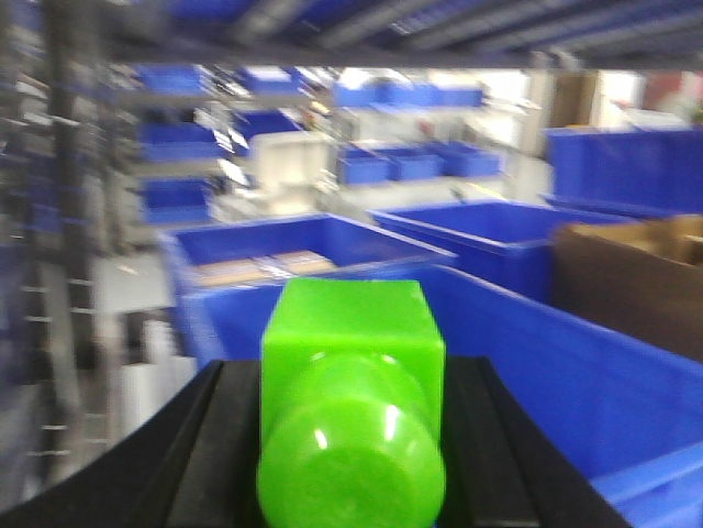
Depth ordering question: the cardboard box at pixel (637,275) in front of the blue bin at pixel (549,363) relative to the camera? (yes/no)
No
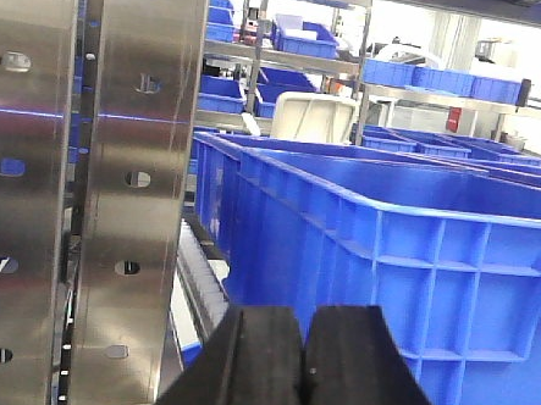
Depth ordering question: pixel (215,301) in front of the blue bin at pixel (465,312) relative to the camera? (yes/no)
No
